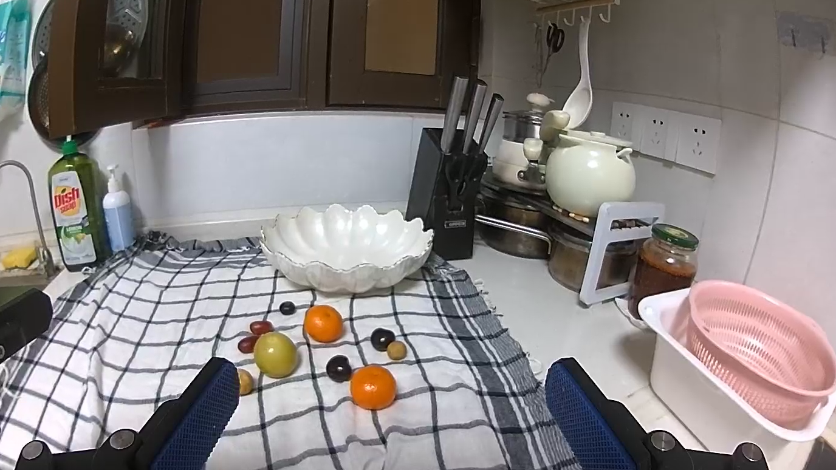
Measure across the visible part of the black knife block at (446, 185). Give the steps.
Physical size: about 20.9 cm
Endpoints: (436, 252), (454, 136)
Apparent size = sqrt((454 - 436)^2 + (252 - 136)^2) = 117 px
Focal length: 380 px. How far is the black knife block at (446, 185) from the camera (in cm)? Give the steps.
Depth = focal length * physical size / apparent size = 380 * 20.9 / 117 = 67.9 cm
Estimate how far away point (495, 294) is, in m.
0.577
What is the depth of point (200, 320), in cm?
45.9
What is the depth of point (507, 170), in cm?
69.3
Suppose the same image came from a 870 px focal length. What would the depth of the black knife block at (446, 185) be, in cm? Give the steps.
Depth = focal length * physical size / apparent size = 870 * 20.9 / 117 = 155.4 cm
